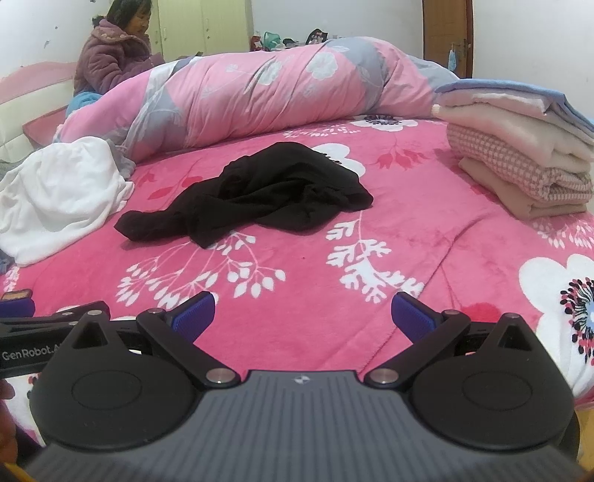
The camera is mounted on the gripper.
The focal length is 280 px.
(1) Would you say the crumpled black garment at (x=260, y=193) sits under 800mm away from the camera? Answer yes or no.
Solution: Yes
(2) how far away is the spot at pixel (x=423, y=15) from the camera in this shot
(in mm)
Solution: 1844mm or so.
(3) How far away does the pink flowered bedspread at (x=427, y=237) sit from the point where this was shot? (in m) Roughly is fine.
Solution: I'd say 0.32m.
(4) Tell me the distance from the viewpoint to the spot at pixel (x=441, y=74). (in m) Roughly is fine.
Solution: 0.78m.
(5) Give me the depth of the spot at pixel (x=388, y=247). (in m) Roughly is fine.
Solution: 0.31m, roughly.
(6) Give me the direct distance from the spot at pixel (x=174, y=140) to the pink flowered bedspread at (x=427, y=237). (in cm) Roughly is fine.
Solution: Roughly 63cm.
